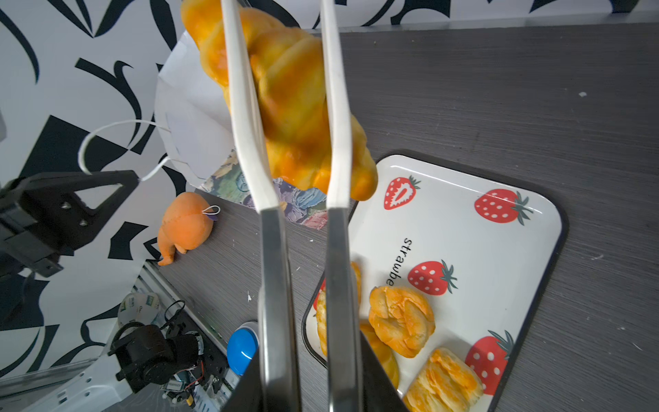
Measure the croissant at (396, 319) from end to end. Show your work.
Physical span ~ 8.0 cm
Edge pixels: (381, 340), (417, 292)
Span in pixels = sqrt((417 - 381)**2 + (340 - 292)**2) = 60 px
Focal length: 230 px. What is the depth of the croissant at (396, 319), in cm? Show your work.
Distance from the camera = focal length * physical span / span in pixels = 230 * 8.0 / 60 = 30.7 cm
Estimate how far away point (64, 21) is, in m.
0.426
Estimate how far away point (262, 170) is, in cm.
7.9
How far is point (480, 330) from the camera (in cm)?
30.6
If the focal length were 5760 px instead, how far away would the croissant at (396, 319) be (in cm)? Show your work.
Distance from the camera = focal length * physical span / span in pixels = 5760 * 8.0 / 60 = 768.0 cm
